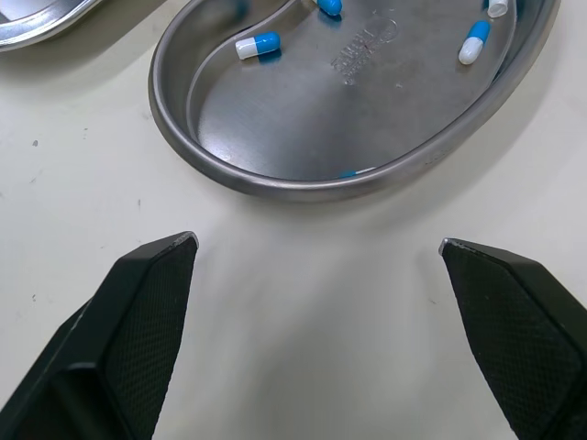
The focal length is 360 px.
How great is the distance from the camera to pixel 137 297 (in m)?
0.064

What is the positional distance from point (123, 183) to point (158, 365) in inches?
3.89

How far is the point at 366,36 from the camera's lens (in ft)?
0.505

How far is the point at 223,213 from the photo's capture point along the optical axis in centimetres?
13.9

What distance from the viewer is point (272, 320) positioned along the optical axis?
0.398 ft

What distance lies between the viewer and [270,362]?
0.382ft

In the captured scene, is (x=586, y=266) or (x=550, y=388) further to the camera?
(x=586, y=266)

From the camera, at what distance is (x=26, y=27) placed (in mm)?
152

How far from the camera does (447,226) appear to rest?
4.91 inches

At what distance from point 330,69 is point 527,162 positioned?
0.085 m

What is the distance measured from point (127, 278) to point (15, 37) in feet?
0.498

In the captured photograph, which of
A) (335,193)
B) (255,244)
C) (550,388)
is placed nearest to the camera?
(550,388)

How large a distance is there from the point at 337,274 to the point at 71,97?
0.489 ft

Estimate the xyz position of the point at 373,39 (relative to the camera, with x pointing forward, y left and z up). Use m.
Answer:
(0.153, -0.034, 0.078)

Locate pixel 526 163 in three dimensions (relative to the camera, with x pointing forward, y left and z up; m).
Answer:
(0.128, -0.084, 0.021)

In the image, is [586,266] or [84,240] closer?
[586,266]

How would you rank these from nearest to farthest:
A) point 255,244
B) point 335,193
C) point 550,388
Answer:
1. point 550,388
2. point 335,193
3. point 255,244

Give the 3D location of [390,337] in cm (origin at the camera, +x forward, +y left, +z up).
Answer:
(11.5, -3.1, -3.7)

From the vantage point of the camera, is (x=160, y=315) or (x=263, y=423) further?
(x=263, y=423)

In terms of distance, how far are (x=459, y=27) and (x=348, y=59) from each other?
0.048 metres

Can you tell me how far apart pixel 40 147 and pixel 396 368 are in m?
0.173

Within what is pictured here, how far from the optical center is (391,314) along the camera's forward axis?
0.385 ft

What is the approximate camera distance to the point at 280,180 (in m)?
0.111
